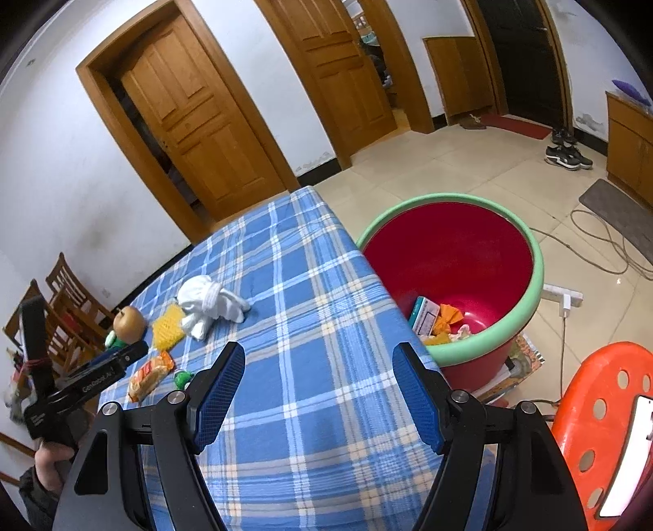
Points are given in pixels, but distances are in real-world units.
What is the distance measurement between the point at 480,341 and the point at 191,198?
2622 mm

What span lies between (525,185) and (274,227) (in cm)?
137.2

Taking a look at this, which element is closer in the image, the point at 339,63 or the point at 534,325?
the point at 534,325

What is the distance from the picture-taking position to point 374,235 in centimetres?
34.9

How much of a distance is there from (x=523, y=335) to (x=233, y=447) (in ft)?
1.627

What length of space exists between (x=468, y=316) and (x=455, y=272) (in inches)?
3.92

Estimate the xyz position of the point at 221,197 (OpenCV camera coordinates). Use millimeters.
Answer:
(-895, -734, 2062)

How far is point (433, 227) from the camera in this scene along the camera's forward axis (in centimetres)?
35.0

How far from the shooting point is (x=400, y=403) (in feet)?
0.520

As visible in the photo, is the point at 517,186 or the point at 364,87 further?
the point at 364,87

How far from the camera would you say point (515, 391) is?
1.595 feet

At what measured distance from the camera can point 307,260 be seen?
1.034 ft

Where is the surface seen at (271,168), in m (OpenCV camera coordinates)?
(-0.405, -0.903, 1.886)

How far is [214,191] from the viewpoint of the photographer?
2.014 m

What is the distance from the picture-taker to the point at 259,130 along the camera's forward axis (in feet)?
5.053

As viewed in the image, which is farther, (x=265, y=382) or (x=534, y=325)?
(x=534, y=325)

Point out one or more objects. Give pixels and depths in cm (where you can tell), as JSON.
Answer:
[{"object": "orange stool", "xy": [600, 392]}, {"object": "red bin", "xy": [486, 347], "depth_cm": 16.8}]

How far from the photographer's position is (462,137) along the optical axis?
1561mm
